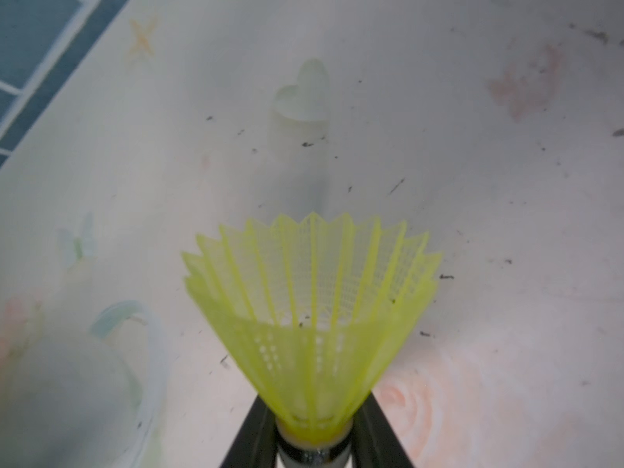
For this image, determine the depth of the spot at pixel 117,61.
Answer:
20.0 cm
For this image, determine the depth of the spot at pixel 0,69.
Answer:
19.8 cm
For this image, determine the depth of the spot at pixel 556,383.
Answer:
10.7 cm
For this image, determine the depth of the spot at pixel 148,253.
Answer:
17.7 cm
For this image, determine the depth of the spot at pixel 511,139.
Answer:
11.8 cm
For this image, determine the depth of the spot at pixel 506,332.
Answer:
11.3 cm
Tell me if the spot at pixel 553,296 is beyond 20 cm from the camera. (Y/N)
Answer:
N
